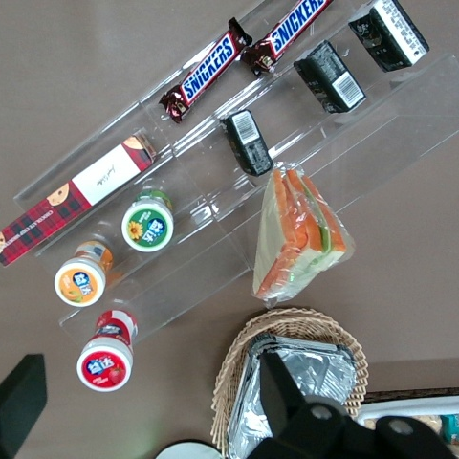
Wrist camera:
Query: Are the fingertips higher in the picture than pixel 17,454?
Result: yes
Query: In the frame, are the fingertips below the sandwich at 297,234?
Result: yes
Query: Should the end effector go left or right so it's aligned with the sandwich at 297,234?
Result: right
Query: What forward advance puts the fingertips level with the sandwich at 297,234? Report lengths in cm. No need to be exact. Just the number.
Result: 17
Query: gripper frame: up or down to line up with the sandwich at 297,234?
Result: up
